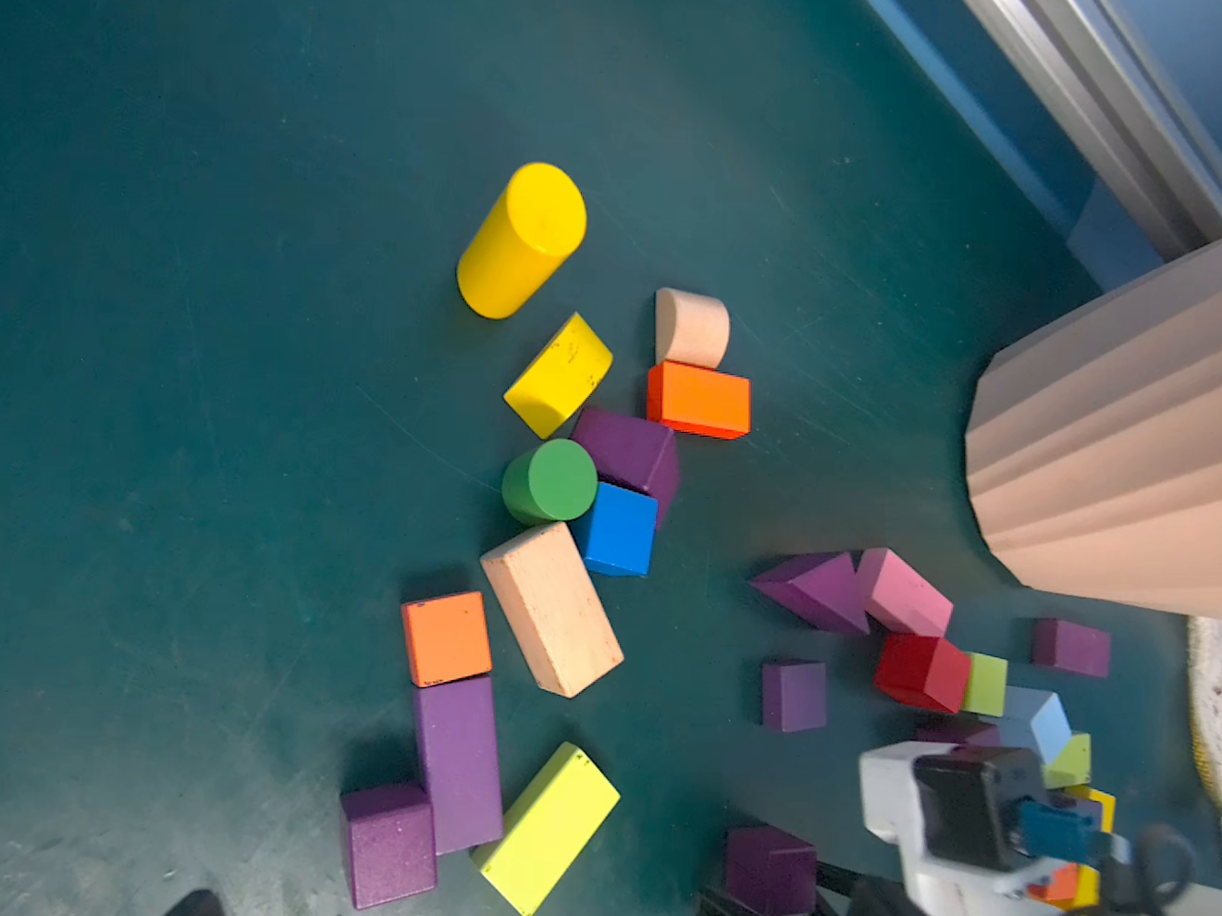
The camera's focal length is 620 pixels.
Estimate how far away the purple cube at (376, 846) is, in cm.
20.7
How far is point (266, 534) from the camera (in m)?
0.228
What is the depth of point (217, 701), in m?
0.221
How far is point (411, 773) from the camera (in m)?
0.246
